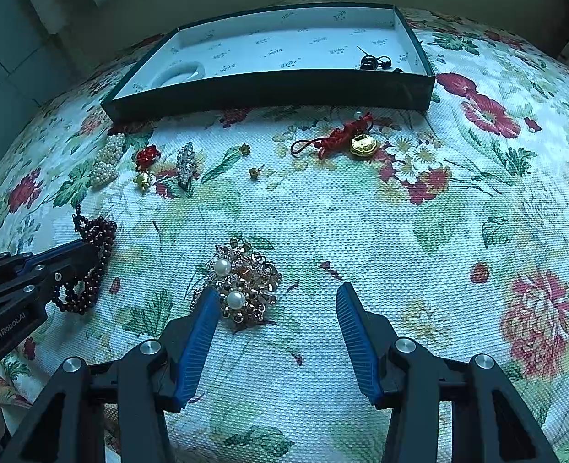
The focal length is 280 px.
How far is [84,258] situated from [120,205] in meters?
0.063

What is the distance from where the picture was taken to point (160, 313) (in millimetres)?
151

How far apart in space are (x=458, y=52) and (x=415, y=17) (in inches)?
7.62

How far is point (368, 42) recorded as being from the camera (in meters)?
0.267

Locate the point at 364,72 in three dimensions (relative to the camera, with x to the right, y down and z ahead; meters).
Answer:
(0.060, -0.116, 0.177)

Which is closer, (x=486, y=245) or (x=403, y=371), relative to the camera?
(x=403, y=371)

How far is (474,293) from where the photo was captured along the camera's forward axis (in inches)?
4.95

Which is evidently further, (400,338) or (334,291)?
(334,291)

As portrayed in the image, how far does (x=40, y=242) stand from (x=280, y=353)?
0.257 meters

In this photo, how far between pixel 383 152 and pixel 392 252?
7.6 cm

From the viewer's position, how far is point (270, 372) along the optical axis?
0.415ft

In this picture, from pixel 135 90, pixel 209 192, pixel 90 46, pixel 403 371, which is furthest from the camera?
pixel 90 46

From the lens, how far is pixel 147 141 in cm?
23.7

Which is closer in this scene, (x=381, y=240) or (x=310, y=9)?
(x=381, y=240)

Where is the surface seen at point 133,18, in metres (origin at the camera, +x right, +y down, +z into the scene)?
(-0.384, -0.543, 0.485)

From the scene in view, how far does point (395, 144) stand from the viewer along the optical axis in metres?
0.185

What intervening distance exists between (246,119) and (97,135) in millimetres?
200

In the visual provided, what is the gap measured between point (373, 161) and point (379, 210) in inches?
1.55

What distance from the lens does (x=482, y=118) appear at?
7.35 inches

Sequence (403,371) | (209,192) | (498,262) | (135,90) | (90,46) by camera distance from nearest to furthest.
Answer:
(403,371)
(498,262)
(209,192)
(135,90)
(90,46)

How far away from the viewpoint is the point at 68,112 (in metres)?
0.346

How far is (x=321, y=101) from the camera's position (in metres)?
0.214

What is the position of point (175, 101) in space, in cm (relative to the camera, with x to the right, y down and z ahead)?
(-10.2, -12.2, 23.0)
